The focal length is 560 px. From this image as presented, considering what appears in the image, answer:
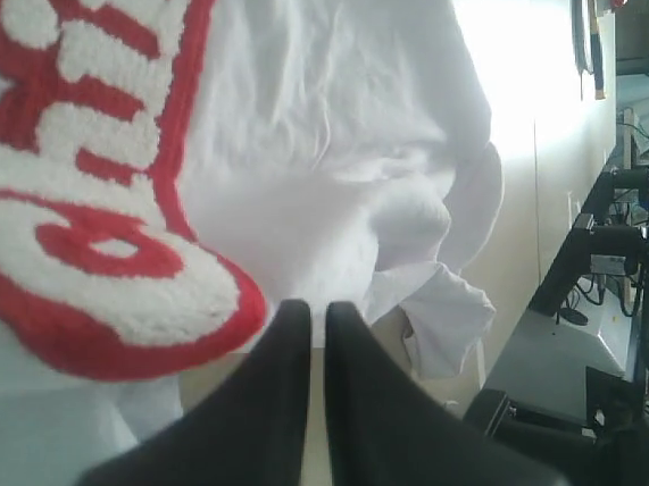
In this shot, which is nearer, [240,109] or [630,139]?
[240,109]

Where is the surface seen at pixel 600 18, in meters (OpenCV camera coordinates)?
(0.658, -0.535, 1.315)

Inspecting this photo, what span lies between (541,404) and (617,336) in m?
0.34

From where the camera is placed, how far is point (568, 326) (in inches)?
59.25

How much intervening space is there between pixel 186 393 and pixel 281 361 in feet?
0.54

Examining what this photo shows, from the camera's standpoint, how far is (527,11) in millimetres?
744

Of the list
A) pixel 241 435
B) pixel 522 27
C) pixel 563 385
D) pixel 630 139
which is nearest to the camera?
pixel 241 435

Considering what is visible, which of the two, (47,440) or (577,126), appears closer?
(47,440)

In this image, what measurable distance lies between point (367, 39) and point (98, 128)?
7.49 inches

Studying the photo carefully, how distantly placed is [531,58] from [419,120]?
0.47 m

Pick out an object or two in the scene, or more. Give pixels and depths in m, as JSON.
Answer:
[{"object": "lettering", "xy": [98, 233], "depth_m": 0.192}]

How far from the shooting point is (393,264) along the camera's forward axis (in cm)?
34.0

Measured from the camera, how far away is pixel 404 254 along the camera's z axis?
0.34m

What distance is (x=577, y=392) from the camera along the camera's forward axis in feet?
5.27

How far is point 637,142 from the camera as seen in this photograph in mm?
3012

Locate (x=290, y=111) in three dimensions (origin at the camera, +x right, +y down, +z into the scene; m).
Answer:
(-0.017, -0.066, 0.280)

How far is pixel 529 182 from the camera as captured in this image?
786 mm

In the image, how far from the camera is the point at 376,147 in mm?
347
